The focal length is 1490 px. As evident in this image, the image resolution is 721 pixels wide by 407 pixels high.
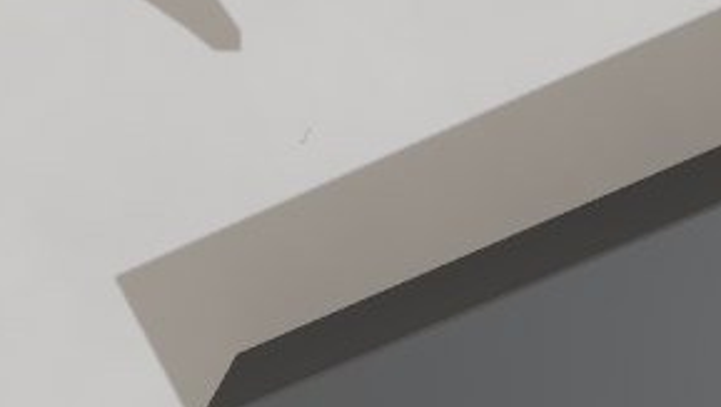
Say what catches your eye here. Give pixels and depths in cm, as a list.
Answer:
- block [595, 358]: 27.7 cm

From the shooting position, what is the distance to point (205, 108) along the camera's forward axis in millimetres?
320

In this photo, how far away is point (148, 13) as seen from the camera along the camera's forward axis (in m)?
0.317

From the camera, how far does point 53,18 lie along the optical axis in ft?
1.047

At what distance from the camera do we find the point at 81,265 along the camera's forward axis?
0.331m

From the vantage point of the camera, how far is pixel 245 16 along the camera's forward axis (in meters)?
0.315

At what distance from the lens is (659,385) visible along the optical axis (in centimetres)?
27.7

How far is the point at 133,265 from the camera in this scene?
12.97 inches
